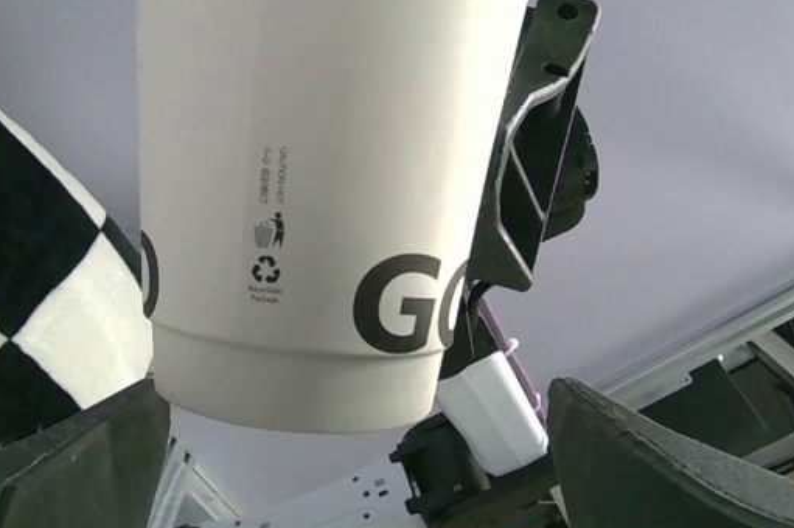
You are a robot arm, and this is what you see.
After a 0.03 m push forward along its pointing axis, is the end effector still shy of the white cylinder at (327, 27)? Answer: Nope.
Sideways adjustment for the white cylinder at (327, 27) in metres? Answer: 0.004 m left.
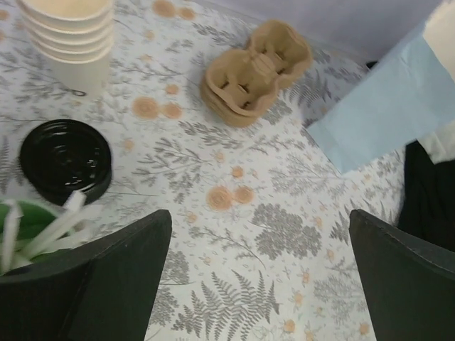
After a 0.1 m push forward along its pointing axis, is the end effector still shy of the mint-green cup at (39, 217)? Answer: Nope.
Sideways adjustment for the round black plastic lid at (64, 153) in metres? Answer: 0.234 m left.
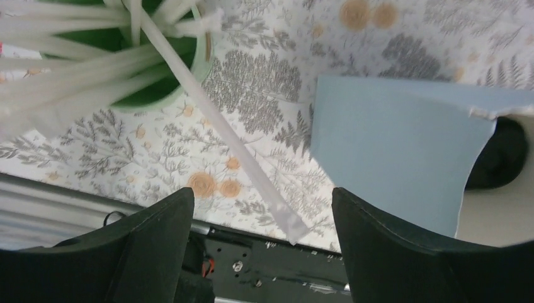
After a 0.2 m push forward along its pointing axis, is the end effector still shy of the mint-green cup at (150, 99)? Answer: Nope.
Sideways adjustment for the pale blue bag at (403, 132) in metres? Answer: 0.092 m right.
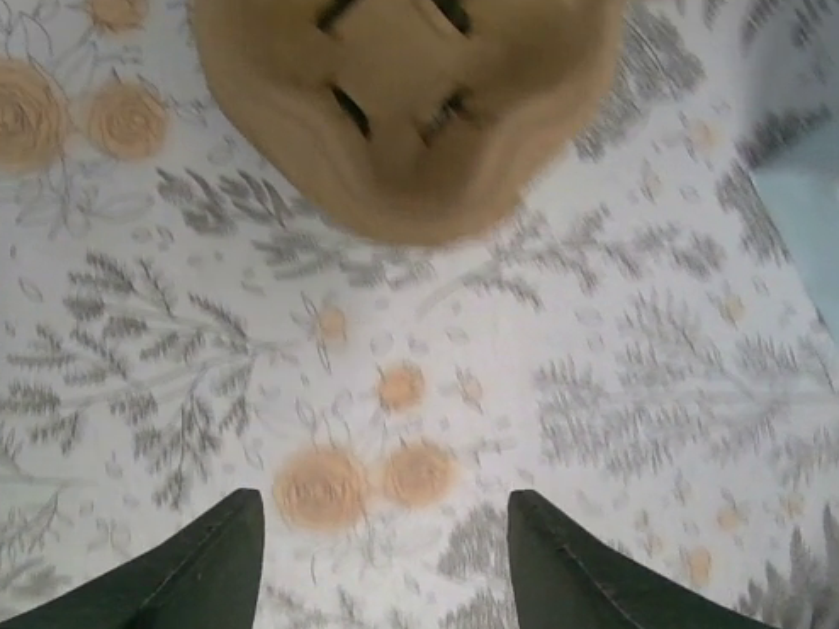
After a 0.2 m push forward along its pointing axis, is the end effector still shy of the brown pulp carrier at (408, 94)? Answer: Nope.
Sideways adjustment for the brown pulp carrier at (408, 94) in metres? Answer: 0.005 m right.
